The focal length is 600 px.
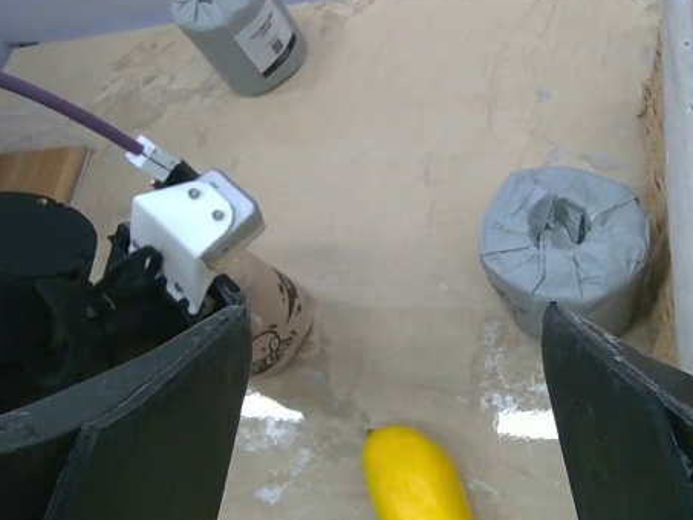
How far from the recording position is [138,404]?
0.091 m

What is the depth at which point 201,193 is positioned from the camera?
12.91 inches

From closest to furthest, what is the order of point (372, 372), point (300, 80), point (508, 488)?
point (508, 488) → point (372, 372) → point (300, 80)

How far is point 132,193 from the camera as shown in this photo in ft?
2.320

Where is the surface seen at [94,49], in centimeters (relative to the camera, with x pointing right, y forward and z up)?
(-34.7, 85.0, 29.0)

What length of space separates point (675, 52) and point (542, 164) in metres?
0.204

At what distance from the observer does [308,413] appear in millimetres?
523

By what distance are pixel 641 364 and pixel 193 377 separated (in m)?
0.079

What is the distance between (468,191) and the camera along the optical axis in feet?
1.817

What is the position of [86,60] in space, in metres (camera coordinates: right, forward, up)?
(-0.355, 0.846, 0.274)

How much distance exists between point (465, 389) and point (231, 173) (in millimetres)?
350

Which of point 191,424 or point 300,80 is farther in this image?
point 300,80

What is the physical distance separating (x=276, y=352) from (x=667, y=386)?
0.442m

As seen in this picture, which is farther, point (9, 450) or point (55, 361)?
point (55, 361)

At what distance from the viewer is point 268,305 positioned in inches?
18.73

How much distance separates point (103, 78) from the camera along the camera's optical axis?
81.6 centimetres

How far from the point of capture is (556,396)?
0.134m

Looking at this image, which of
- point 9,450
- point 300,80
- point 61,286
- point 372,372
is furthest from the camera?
point 300,80

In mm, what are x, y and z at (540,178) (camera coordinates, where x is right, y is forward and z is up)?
(134, 404, 56)

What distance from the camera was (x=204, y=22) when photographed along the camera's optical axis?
61.0 cm

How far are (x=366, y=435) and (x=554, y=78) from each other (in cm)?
38.0

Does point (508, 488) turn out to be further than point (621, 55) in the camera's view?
No
